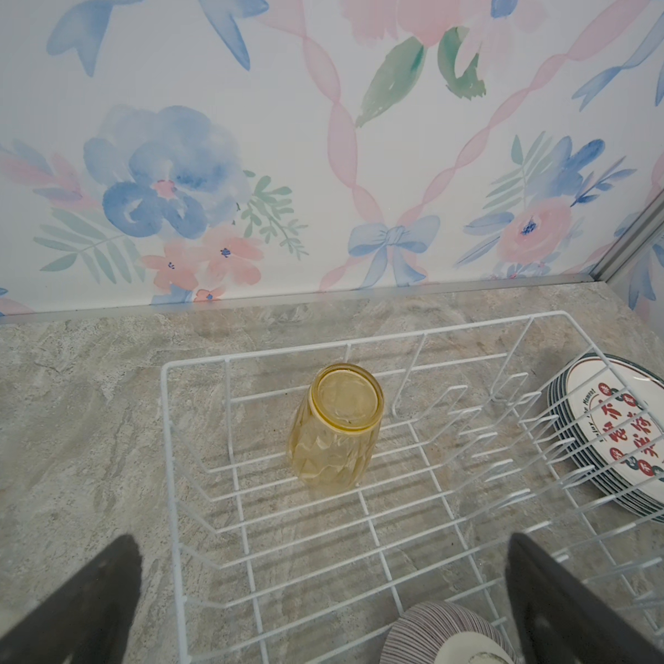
<question>The purple-striped bowl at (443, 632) is how far from the camera?
(A) 5.6 inches (B) 10.3 inches</question>
<answer>(B) 10.3 inches</answer>
<question>Left or right of the claw is the yellow tumbler?
(A) right (B) left</question>
<answer>(A) right</answer>
<question>By how much, and which way, is the purple-striped bowl off to the side of the gripper?
(A) right by 3.4 inches (B) left by 3.4 inches</question>
<answer>(A) right by 3.4 inches</answer>
<question>Determine if the end effector, advanced 16 inches along its pointing direction, would still be short of the yellow tumbler.
(A) Yes (B) No</question>
<answer>(B) No</answer>
